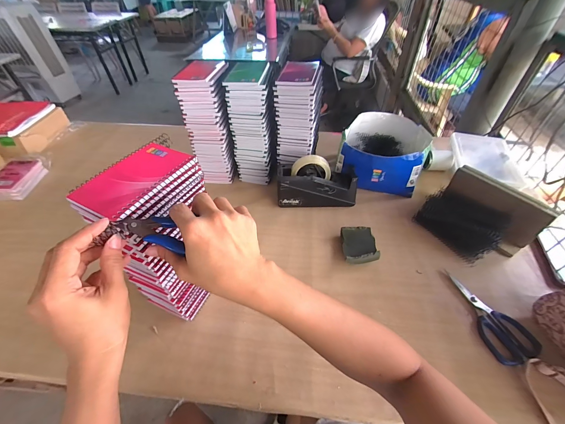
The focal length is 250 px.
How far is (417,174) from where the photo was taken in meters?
0.672

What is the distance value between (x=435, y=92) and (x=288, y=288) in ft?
5.243

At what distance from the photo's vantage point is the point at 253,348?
1.507ft

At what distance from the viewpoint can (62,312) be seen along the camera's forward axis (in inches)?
8.44

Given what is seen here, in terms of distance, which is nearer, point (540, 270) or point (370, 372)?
point (370, 372)

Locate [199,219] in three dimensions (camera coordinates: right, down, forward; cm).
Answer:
(-8.1, 0.7, 24.9)

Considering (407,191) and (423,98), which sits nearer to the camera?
(407,191)

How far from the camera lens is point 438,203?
2.136ft

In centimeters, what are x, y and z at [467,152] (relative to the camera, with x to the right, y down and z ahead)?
(58.2, -18.8, 80.1)

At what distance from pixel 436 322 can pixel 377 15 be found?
2547mm

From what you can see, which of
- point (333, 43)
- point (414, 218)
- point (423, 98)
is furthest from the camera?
point (333, 43)

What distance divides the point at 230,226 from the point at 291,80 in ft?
1.474

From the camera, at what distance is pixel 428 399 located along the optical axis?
10.00 inches

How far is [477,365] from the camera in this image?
17.14 inches

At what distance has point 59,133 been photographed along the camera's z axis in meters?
1.004

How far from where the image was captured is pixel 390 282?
1.803 ft

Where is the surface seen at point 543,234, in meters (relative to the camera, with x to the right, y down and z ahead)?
(0.815, 0.070, 0.793)

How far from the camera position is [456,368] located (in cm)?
43.5

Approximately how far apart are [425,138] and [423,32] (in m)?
1.380

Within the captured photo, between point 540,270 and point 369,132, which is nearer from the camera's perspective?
point 540,270

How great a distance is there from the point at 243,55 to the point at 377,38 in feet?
4.042

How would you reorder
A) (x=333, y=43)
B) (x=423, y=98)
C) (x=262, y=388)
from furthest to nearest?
(x=333, y=43) > (x=423, y=98) > (x=262, y=388)

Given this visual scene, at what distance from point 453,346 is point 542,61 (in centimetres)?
90.4
